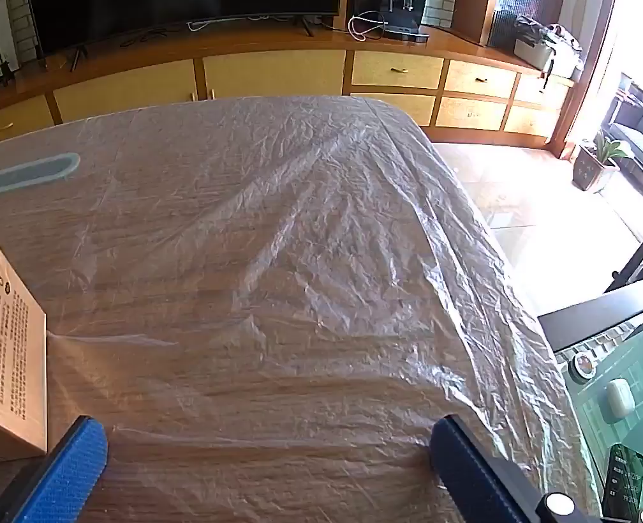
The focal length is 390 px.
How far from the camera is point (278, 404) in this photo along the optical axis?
11.4 cm

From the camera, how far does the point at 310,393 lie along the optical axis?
4.63 inches

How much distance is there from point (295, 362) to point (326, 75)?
1.559 metres

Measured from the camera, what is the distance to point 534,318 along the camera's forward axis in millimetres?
149

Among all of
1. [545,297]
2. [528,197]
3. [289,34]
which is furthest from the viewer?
[528,197]

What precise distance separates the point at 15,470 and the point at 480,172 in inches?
74.85

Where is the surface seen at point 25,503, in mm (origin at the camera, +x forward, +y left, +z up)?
(51, 59, -48)

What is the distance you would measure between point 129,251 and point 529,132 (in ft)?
7.718

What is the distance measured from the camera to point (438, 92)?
1659mm

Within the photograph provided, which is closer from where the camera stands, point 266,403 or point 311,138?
point 266,403

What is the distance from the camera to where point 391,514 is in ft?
0.307

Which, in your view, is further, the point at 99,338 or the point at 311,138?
the point at 311,138

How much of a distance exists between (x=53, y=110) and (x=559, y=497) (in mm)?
1663

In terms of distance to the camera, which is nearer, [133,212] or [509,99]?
[133,212]

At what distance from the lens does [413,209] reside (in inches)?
7.31

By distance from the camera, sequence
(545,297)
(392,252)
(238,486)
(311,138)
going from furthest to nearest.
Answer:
(545,297), (311,138), (392,252), (238,486)

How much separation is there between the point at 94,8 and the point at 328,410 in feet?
5.513

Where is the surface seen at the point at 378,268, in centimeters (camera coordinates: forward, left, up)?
(15.7, -2.3, -0.3)

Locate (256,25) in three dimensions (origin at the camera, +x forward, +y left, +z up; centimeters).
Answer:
(147.0, 24.3, 103.1)

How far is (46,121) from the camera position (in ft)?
3.894

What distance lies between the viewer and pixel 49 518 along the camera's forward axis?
5.6 cm

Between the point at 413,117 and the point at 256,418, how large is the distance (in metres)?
1.829

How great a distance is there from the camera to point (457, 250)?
0.170m
